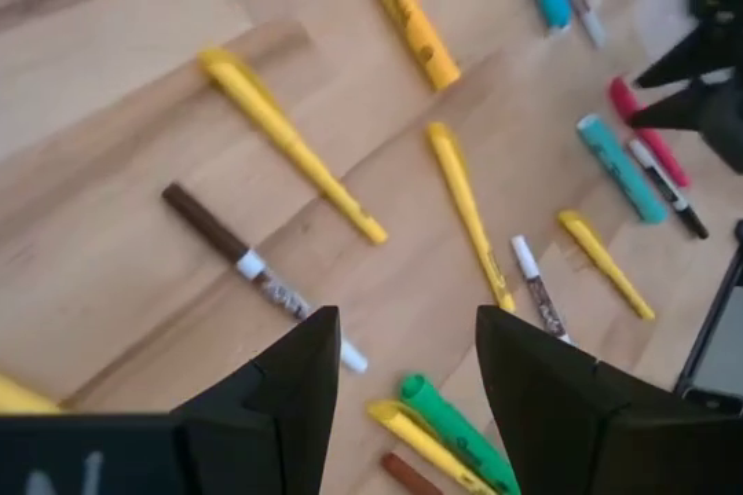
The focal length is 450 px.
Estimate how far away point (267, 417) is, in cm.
5.7
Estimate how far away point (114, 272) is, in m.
0.197
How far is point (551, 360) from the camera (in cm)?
7.5
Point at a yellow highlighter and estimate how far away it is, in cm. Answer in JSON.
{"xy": [574, 222], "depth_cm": 34.3}
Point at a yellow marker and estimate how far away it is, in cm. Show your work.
Pixel: (246, 90)
Endpoints: (210, 50), (385, 238)
Span in the image = sqrt((385 - 210)^2 + (238 - 50)^2) = 257 px
True span ≈ 13.5 cm
Distance = focal length * true span / span in the image = 450 * 13.5 / 257 = 23.6 cm
